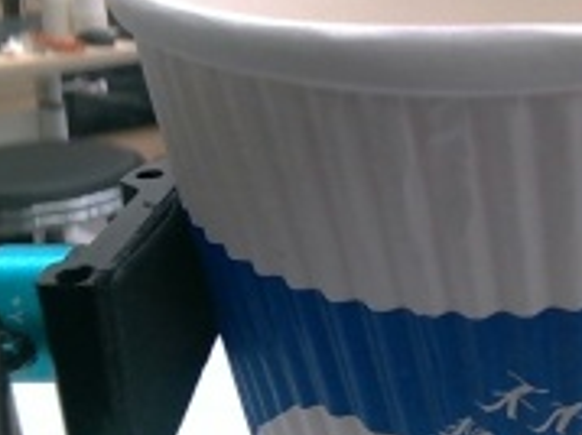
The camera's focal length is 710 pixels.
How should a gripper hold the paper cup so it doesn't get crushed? Gently, with a light squeeze.
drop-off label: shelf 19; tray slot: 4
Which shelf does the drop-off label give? The drop-off label gives shelf 19.
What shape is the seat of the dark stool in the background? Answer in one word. Round
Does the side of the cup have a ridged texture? Yes, it has vertical ridges.
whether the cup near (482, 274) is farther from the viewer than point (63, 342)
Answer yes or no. no
